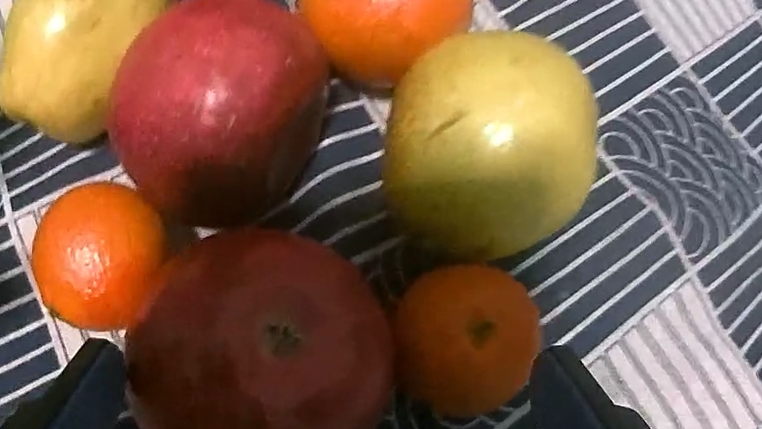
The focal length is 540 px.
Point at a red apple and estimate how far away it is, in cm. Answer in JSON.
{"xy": [258, 357], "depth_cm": 11.4}
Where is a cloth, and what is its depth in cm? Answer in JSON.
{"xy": [744, 271], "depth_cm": 16.8}
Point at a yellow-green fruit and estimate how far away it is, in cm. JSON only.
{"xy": [494, 119], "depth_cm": 13.5}
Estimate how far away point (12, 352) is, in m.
0.161
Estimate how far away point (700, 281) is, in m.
0.170
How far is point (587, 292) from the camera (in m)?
0.174
